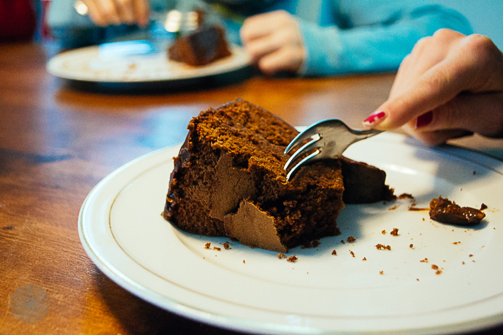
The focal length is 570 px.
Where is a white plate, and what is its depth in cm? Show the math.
Pixel: (135, 66)
Edges: (46, 66), (249, 63)
Size in the image = sqrt((249 - 46)^2 + (66 - 63)^2) = 203 px
True size ≈ 20.8 cm
Distance from the camera = focal length * true size / size in the image = 570 * 20.8 / 203 = 58.4 cm
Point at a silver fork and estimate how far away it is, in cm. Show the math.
Pixel: (322, 143)
Edges: (285, 165), (382, 130)
Size in the image = sqrt((382 - 285)^2 + (165 - 130)^2) = 103 px
True size ≈ 5.6 cm
Distance from the camera = focal length * true size / size in the image = 570 * 5.6 / 103 = 31.0 cm
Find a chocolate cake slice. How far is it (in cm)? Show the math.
Pixel: (255, 182)
Edges: (175, 164), (382, 198)
Size in the image = sqrt((382 - 175)^2 + (198 - 164)^2) = 210 px
True size ≈ 10.9 cm
Distance from the camera = focal length * true size / size in the image = 570 * 10.9 / 210 = 29.6 cm
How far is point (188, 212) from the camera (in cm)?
29.5
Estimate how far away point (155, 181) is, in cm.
32.4
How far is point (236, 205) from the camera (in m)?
0.292
